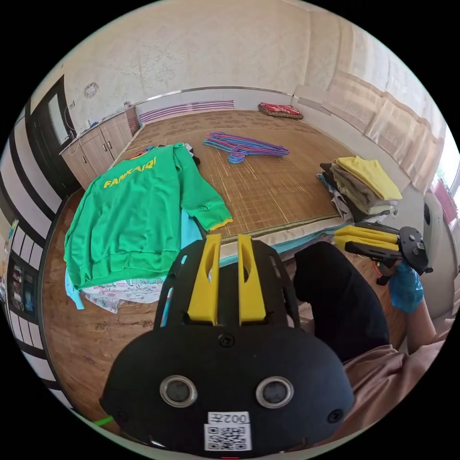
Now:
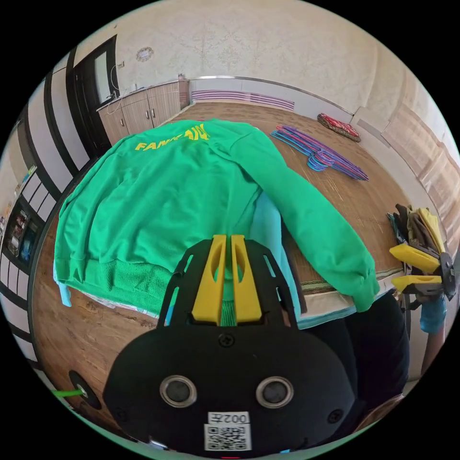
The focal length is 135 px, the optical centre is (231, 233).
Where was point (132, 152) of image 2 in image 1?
[102, 190]
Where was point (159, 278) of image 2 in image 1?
[134, 257]
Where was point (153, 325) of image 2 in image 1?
[151, 325]
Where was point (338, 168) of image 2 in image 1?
[257, 154]
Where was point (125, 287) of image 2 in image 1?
[117, 269]
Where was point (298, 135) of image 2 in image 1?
[223, 137]
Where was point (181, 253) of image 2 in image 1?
[142, 240]
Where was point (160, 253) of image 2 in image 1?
[132, 243]
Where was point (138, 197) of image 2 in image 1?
[115, 218]
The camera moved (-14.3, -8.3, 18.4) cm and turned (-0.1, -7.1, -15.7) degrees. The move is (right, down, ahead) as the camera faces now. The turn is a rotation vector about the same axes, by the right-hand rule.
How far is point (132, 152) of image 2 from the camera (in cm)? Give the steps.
Match in image 1: (102, 190)
Lens distortion: too large to triangulate
Depth by eye: about 36.7 cm
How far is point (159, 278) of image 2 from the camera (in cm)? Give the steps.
Match in image 1: (134, 257)
Lens distortion: too large to triangulate
Depth by eye: about 20.3 cm
